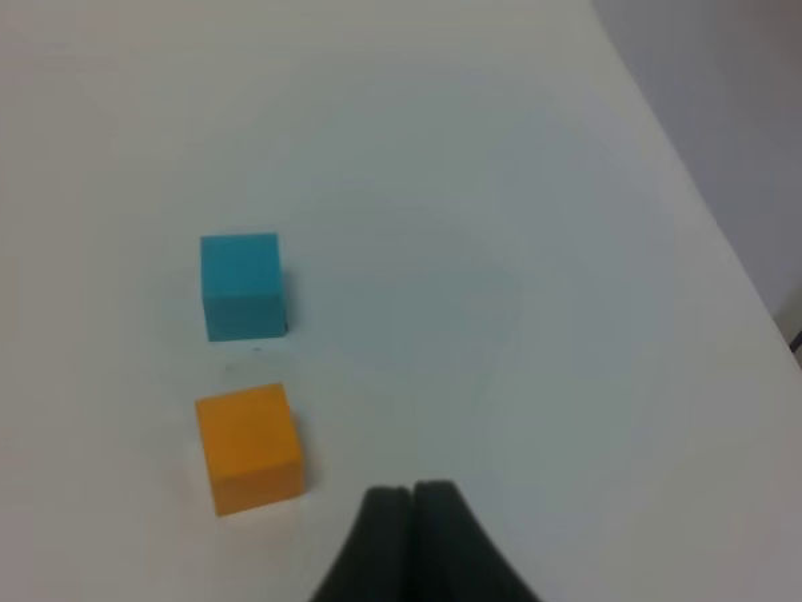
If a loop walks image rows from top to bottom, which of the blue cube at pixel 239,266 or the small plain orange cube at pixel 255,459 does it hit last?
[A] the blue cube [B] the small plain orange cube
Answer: B
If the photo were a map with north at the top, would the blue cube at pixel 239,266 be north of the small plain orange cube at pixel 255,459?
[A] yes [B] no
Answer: A
